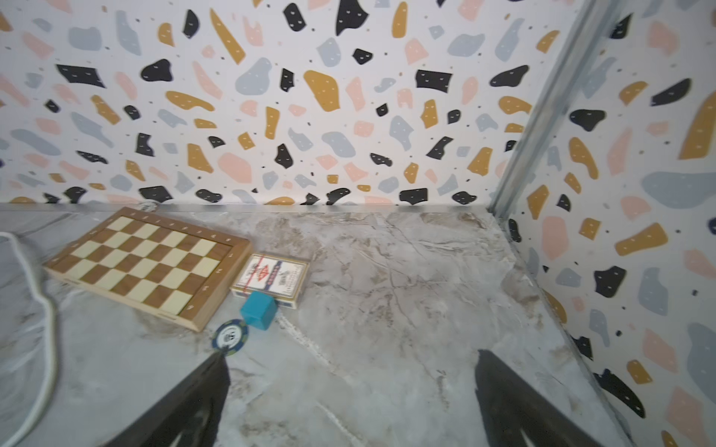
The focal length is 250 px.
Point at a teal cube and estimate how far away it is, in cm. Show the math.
Pixel: (259, 306)
Edge pixels: (244, 303), (273, 317)
Span in pixels = sqrt((273 - 244)^2 + (317 - 303)^2) = 32 px
True span ≈ 3.8 cm
Distance from the camera = focal length * true span / span in pixels = 250 * 3.8 / 32 = 29.7 cm
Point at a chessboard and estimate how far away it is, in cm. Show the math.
Pixel: (160, 264)
Edge pixels: (130, 306), (163, 217)
Span in pixels = sqrt((163 - 130)^2 + (306 - 217)^2) = 95 px
True span ≈ 13.9 cm
Distance from the camera = focal length * true span / span in pixels = 250 * 13.9 / 95 = 36.6 cm
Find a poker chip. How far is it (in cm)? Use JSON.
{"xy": [229, 337], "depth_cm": 30.0}
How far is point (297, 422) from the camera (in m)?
0.25
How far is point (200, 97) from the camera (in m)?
0.37
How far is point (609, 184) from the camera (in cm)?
31.5
